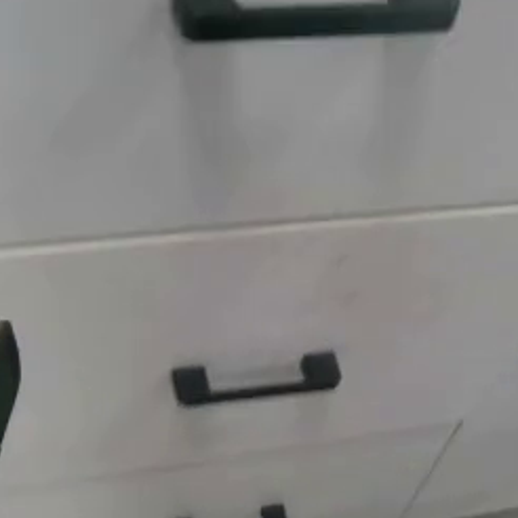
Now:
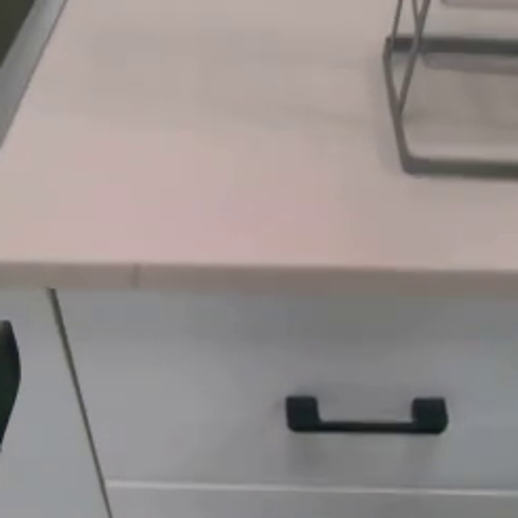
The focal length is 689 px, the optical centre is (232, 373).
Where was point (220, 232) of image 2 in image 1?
out of view
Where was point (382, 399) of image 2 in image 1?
out of view
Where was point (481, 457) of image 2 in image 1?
[482, 123]
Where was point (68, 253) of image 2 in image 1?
out of view
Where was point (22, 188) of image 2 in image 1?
out of view
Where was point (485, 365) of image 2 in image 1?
out of view
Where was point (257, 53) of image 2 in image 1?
out of view
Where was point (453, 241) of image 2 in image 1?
out of view
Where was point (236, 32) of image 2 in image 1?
out of view
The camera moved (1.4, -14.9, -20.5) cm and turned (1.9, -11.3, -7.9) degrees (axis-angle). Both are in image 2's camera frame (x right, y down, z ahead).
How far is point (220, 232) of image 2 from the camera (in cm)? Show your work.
In image 1: out of view, so can't triangulate
Depth by eye ≈ 36.5 cm
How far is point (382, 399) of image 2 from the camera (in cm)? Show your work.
In image 1: out of view, so can't triangulate
Depth by eye ≈ 45.1 cm
